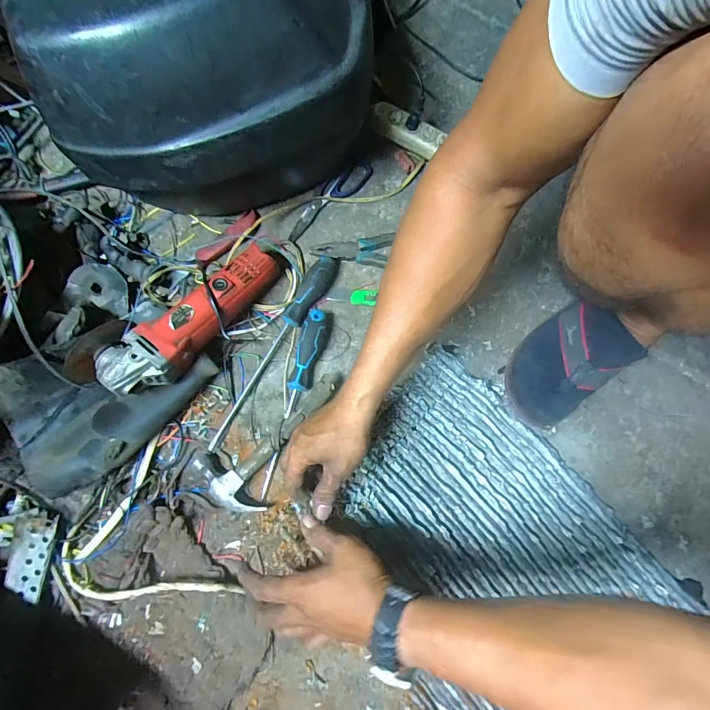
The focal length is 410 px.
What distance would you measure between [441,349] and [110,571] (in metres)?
0.50

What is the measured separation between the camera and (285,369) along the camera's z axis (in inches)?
22.91

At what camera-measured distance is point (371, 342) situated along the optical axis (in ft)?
1.32

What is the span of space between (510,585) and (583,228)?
0.43 meters

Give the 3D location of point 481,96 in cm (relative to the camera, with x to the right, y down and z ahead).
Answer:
(9.0, -18.4, 29.3)

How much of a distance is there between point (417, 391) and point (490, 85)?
1.191 feet

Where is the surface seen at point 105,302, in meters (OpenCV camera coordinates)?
(-0.345, -0.073, 0.571)

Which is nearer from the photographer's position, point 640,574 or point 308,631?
point 308,631

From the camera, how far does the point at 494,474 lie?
0.52m

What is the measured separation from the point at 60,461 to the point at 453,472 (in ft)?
1.53

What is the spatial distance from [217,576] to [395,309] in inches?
15.49

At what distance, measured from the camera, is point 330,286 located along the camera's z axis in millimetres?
607

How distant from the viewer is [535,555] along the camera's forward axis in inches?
19.45

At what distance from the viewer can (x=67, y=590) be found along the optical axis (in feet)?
1.60

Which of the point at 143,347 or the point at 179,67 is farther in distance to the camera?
the point at 143,347

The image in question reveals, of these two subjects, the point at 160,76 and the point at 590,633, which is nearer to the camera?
the point at 590,633

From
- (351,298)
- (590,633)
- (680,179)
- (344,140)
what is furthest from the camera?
(351,298)

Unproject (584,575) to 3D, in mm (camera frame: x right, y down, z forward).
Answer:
(276, 265, 495)

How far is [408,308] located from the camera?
14.83 inches

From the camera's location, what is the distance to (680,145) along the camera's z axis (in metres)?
0.16

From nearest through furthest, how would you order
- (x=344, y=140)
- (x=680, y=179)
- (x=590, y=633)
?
(x=680, y=179)
(x=590, y=633)
(x=344, y=140)

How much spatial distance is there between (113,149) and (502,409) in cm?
55.0

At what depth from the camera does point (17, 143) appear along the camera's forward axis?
0.65m
